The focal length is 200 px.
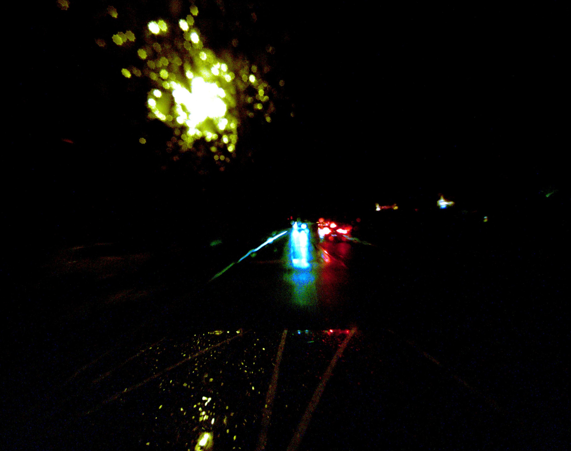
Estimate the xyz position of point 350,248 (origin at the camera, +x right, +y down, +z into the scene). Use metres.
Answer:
(4.04, 1.29, 12.66)

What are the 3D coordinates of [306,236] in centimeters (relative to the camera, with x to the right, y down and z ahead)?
(231, 100, 2269)

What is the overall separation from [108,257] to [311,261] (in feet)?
23.3

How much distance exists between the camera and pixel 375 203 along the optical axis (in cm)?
4428

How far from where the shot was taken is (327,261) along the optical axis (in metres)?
8.59

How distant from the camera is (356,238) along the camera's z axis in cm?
1855

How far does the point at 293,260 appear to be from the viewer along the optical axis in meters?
9.25

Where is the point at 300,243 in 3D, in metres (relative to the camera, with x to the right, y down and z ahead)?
(1.05, 1.21, 15.51)

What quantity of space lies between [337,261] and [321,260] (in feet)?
2.24

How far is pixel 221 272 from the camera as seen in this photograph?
683cm

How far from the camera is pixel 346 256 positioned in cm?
974

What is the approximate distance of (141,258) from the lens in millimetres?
7136

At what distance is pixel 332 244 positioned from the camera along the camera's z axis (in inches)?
572

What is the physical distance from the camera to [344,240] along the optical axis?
16.4 m
